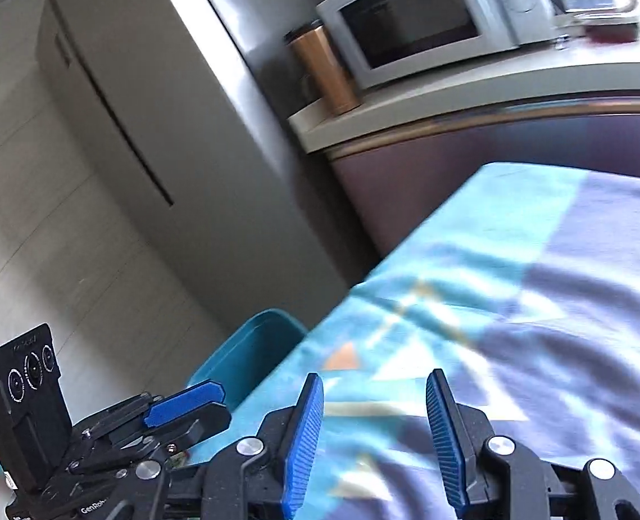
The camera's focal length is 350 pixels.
Input: Measure how far the spot at (355,388) and the spot at (459,62) are from each other. In cm, please. A rough figure will do. Spell it out.
Output: sixty-eight centimetres
Input: Is it the case that the spot at (459,62) lies farther from the camera than the spot at (411,363)? (Y/N)
Output: Y
Input: Need depth of the spot at (431,177) from the camera. In cm, please. A rough figure will do. Spell it out.
Output: fifty-seven centimetres
Input: Camera-to-spot at (311,259) range? In cm, please. A rough figure will do. Spell it out.
Output: seventy-seven centimetres
Input: I'd like the distance from the camera to the spot at (284,190). In cm, please. A rough figure will do. Spell it out.
Output: sixty-six centimetres
Input: Range to the spot at (179,180)? In cm, please. A rough figure will do. Spell it out.
Output: eighty-six centimetres
